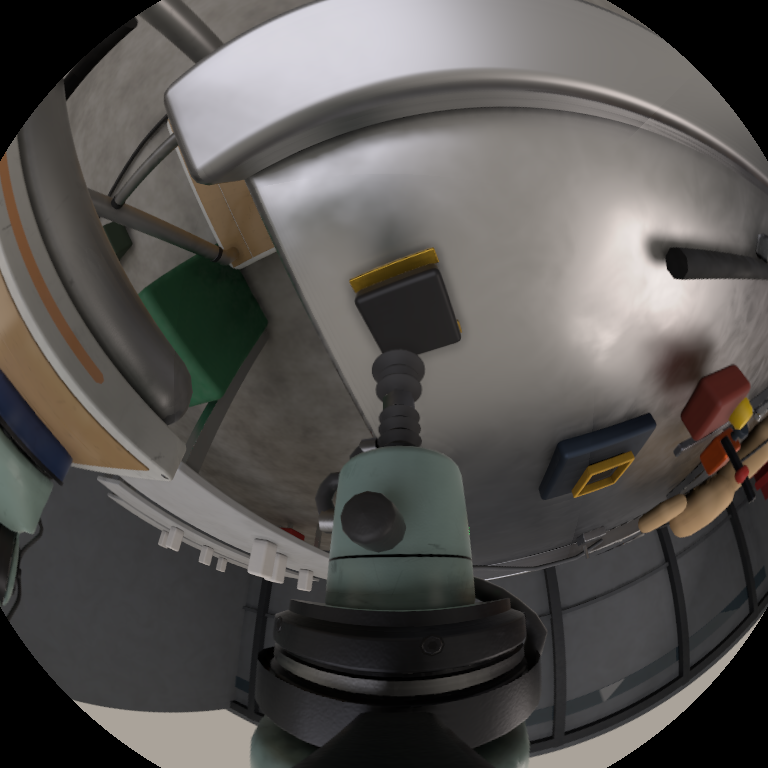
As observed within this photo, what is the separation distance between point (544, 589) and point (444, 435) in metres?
4.751

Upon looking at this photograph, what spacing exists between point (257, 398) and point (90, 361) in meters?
1.552

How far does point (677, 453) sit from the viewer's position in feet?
0.868

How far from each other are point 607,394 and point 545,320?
0.145 m

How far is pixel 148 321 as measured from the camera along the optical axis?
0.112 metres

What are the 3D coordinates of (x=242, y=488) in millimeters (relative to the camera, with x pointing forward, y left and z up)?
(2506, 1555, -1149)

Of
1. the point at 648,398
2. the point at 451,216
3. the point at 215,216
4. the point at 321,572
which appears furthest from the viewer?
the point at 321,572

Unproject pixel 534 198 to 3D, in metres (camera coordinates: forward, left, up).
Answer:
(0.114, -0.089, 0.110)

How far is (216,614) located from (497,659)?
6018 millimetres

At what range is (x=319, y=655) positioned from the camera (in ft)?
0.090

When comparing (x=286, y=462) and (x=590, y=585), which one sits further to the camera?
(x=590, y=585)

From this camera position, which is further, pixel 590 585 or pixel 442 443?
pixel 590 585

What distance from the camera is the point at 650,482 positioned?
0.448 meters

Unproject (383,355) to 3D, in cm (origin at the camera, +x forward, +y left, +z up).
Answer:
(11.7, 0.0, 1.3)

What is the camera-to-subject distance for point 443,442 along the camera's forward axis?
0.274 m

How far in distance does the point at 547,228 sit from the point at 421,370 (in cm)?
12.4

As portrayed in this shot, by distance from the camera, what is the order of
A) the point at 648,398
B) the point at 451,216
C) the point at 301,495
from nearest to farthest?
the point at 451,216 → the point at 648,398 → the point at 301,495

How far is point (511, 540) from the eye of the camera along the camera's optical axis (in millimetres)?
631

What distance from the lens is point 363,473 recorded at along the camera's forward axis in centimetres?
6.8

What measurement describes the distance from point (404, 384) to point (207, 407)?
0.933 metres

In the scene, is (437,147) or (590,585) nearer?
(437,147)

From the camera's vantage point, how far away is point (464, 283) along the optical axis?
15.8 cm

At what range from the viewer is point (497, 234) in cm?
13.3
